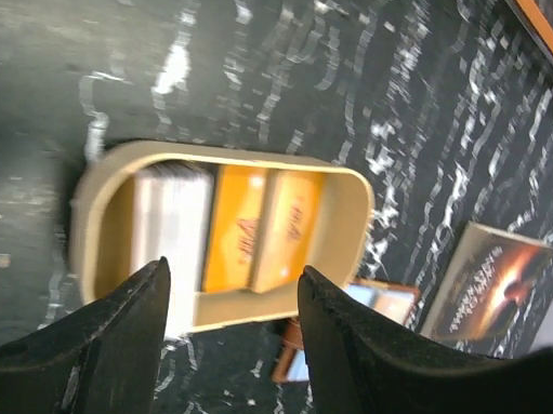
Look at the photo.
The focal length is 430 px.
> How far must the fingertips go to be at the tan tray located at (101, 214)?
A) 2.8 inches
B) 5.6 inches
A
